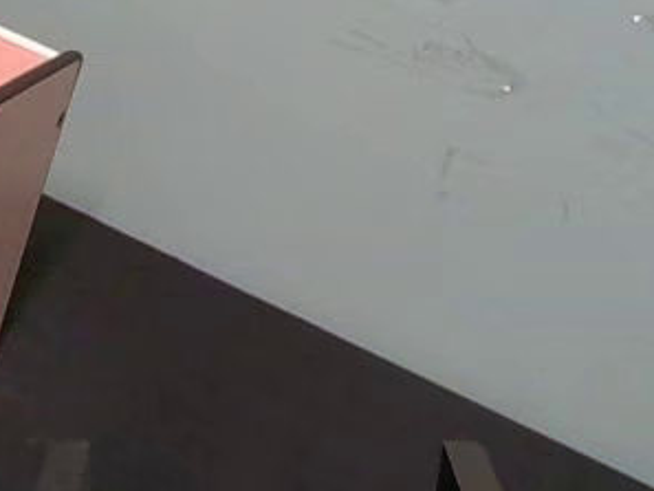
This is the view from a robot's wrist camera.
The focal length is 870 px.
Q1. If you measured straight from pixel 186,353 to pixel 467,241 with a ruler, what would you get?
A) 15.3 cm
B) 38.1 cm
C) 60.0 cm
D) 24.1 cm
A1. A

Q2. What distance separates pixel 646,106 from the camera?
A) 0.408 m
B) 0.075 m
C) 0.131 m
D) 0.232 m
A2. A

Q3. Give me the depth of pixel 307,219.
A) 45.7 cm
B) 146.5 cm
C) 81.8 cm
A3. A

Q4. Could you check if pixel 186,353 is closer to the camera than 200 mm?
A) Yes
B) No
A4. B

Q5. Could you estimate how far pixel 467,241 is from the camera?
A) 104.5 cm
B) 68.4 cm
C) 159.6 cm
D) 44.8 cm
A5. D

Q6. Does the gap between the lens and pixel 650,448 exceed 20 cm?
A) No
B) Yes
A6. B

